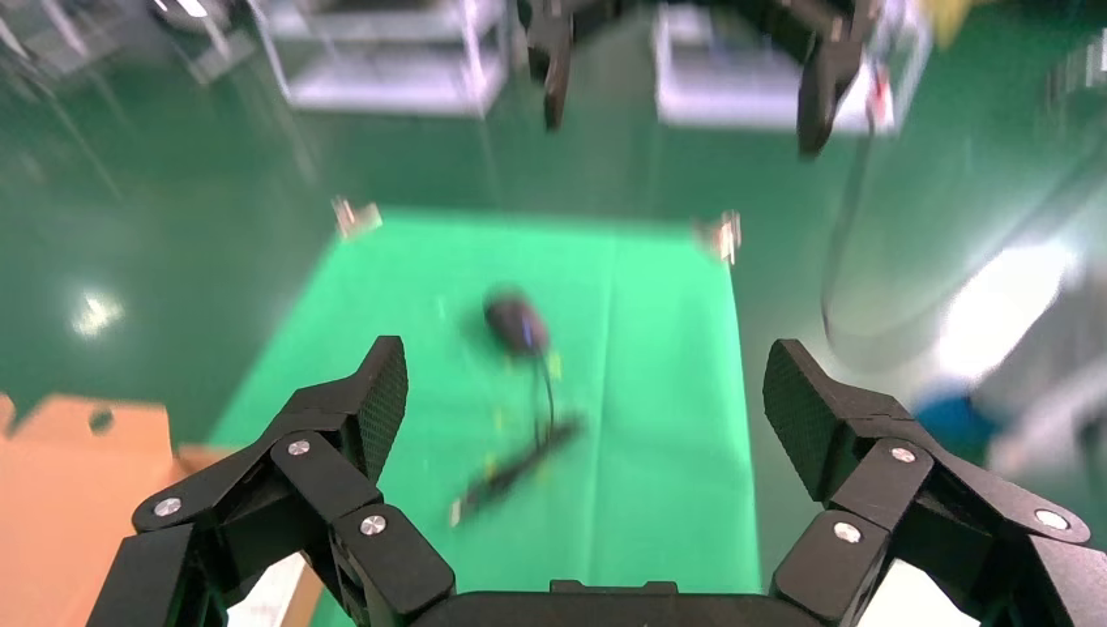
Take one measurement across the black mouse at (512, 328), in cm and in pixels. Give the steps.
True span ≈ 5.5 cm
Edge pixels: (498, 339), (536, 311)
Span in pixels = sqrt((536 - 498)^2 + (339 - 311)^2) = 47 px
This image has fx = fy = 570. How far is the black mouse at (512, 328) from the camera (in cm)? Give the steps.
Distance = focal length * true span / span in pixels = 570 * 5.5 / 47 = 66.7 cm
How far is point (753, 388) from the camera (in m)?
0.61
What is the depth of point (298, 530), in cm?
10.6
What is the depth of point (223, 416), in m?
0.61
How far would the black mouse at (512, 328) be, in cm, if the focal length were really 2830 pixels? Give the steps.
Distance = focal length * true span / span in pixels = 2830 * 5.5 / 47 = 331.2 cm
